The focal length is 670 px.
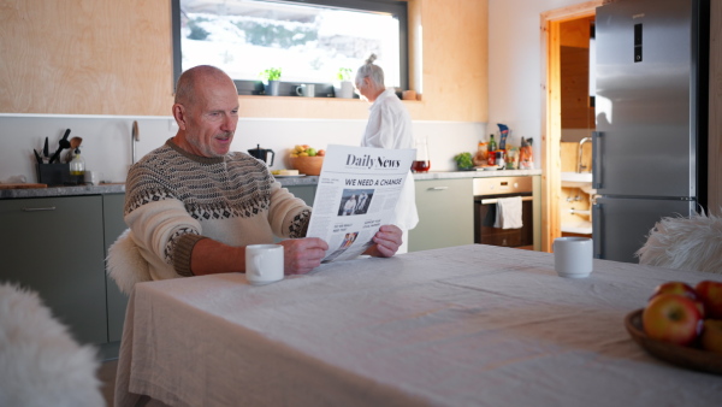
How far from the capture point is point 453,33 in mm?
5109

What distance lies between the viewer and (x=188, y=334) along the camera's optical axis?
115cm

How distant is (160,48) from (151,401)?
112 inches

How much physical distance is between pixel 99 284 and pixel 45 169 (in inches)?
28.7

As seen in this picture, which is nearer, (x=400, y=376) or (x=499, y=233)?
(x=400, y=376)

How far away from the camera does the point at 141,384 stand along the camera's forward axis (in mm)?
1258

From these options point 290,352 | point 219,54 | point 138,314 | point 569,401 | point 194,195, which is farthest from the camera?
point 219,54

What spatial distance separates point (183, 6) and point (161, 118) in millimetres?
742

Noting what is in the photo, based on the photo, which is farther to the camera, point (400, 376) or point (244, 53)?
point (244, 53)

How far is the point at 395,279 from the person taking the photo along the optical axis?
1435 mm

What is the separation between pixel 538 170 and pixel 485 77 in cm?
90

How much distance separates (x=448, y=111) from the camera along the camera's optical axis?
201 inches

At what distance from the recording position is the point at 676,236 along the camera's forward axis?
188 cm

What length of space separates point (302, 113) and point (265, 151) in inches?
17.4

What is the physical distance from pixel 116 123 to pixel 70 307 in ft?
3.80

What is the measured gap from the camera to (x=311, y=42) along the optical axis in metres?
4.64

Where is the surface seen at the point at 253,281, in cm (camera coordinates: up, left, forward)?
(-16, 22, 139)

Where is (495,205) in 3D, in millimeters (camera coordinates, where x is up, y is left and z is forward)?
(-13, -978, 4859)

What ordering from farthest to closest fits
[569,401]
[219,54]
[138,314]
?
[219,54] > [138,314] > [569,401]

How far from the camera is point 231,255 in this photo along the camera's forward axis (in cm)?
155

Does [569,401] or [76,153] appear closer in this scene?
[569,401]

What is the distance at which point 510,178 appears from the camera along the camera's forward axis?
4898mm

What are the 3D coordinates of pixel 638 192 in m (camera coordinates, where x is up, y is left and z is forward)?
(0.07, -1.62, 3.90)
